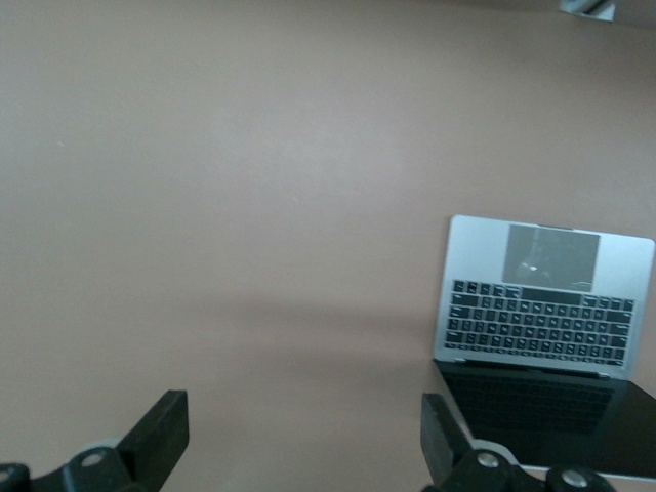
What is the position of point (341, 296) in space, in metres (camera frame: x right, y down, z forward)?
(0.015, 0.066, 0.567)

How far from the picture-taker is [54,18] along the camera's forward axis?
0.53 m

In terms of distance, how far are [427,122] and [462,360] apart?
13.51 inches

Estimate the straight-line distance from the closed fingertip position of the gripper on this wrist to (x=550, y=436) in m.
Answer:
0.39

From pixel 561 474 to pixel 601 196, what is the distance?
1.932ft

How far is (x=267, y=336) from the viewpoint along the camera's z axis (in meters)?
0.57

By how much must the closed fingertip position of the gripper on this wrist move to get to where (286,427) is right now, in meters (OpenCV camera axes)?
(-0.055, 0.198, 0.415)

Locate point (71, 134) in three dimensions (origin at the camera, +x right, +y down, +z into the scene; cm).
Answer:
(-35.6, -15.9, 53.9)

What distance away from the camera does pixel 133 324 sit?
0.56 metres

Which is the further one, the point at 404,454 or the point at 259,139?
the point at 404,454

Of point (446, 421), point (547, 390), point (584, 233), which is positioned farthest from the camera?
point (584, 233)

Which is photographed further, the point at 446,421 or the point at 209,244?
the point at 209,244

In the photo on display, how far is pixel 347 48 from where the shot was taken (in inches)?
21.26

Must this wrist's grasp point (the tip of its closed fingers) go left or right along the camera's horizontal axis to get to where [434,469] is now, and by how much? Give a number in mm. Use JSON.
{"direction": "right", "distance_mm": 44}

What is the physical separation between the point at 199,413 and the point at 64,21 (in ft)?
1.87

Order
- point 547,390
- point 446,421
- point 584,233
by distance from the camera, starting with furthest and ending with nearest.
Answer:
point 584,233
point 547,390
point 446,421

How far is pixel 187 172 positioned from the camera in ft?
1.80

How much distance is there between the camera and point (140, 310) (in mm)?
561

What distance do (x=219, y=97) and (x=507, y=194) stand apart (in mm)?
424

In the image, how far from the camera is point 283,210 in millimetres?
555

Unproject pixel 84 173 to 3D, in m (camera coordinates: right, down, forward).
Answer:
(-0.340, -0.106, 0.544)

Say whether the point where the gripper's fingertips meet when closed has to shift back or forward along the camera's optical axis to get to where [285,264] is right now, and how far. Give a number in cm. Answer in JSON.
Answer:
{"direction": "forward", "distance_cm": 39.7}

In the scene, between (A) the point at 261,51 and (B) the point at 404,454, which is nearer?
(A) the point at 261,51

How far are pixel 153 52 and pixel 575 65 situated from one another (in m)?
0.58

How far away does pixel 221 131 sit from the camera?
54.4 centimetres

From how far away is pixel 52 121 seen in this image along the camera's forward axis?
537 millimetres

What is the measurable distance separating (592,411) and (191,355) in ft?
1.75
